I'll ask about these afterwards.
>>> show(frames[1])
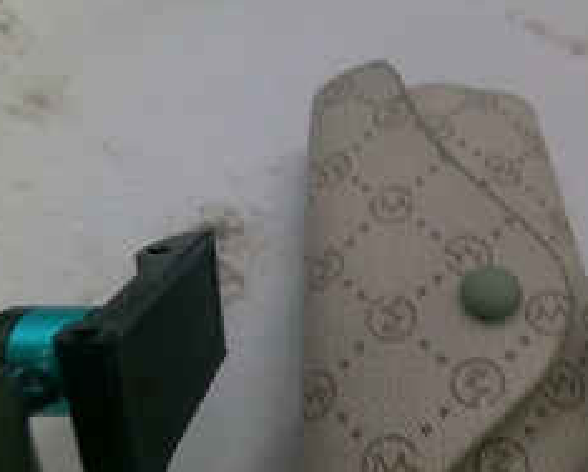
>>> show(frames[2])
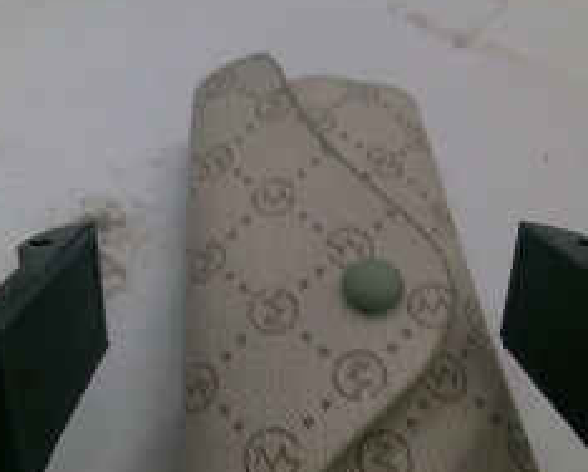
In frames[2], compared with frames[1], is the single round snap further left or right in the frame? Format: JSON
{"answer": "left"}

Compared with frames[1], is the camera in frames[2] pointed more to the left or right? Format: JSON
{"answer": "right"}

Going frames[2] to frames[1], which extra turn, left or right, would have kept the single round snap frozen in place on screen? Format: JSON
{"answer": "right"}

